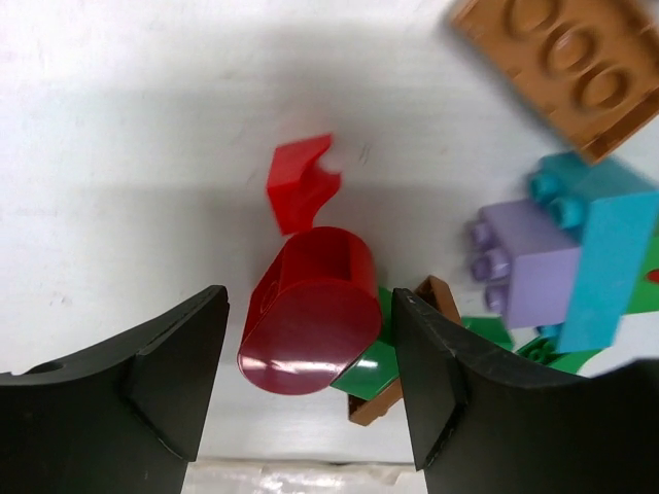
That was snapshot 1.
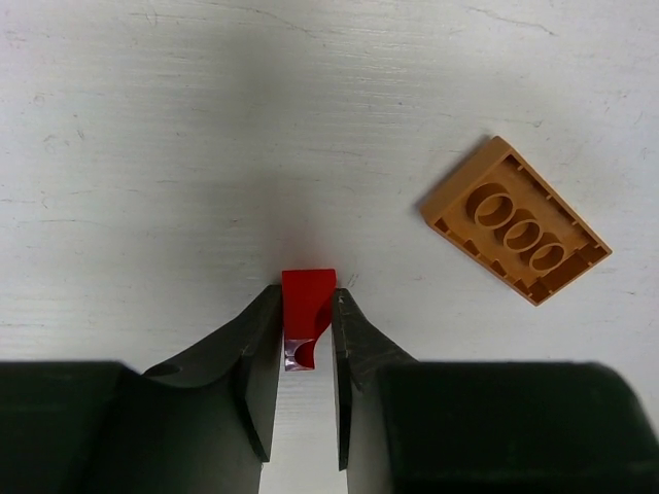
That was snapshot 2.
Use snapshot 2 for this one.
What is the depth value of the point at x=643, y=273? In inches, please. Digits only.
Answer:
6.5
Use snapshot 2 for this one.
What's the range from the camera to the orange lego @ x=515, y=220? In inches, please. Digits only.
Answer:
5.1
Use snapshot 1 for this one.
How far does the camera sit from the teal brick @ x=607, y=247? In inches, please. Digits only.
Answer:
4.7
